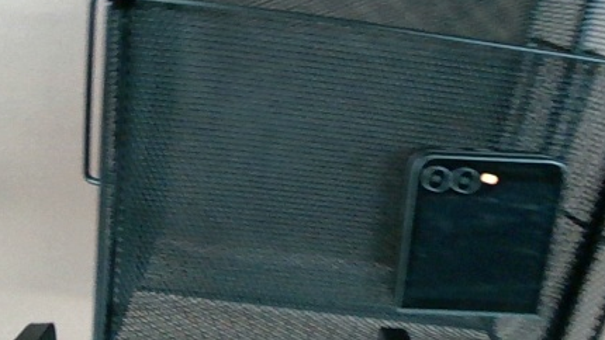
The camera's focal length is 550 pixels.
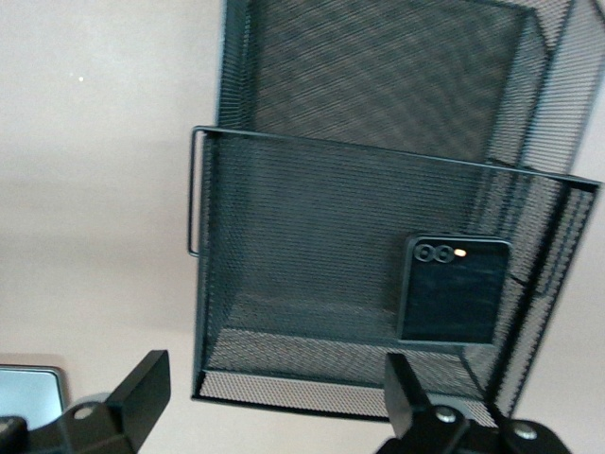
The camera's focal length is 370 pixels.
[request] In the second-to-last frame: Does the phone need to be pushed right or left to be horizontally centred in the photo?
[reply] Left
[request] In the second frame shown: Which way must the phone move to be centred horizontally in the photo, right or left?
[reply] Left
